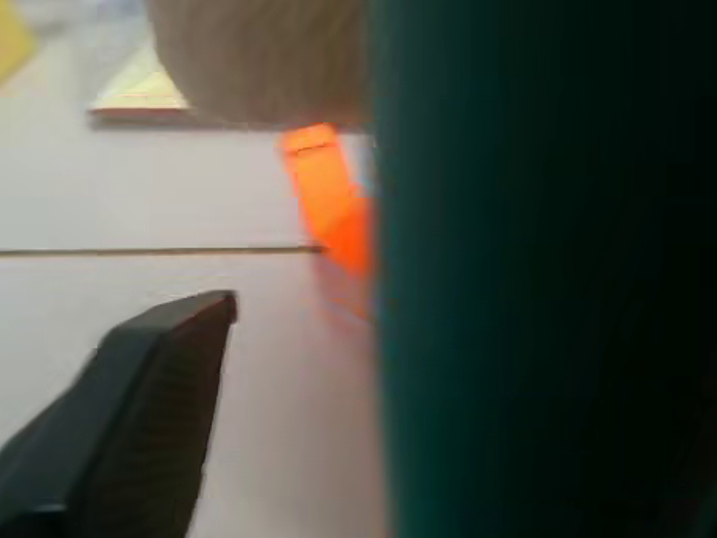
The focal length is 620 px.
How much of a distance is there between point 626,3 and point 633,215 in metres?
0.013

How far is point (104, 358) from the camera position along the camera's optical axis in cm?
7.3

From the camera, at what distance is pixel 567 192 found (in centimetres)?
3.9

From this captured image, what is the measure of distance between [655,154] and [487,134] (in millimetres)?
11

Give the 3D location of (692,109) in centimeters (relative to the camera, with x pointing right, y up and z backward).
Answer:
(2.1, 1.0, -3.7)

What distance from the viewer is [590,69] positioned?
3.7 centimetres

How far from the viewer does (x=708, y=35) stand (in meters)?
0.036

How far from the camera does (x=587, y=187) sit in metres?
0.039

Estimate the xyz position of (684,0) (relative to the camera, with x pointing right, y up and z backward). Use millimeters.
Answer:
(19, 16, -35)

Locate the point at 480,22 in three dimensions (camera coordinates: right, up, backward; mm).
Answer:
(7, 15, -37)

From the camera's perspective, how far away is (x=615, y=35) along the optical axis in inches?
1.42

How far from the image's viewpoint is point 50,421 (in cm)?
6.6

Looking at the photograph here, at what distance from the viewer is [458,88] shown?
3.9cm

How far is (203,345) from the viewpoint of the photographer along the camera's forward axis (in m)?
0.083
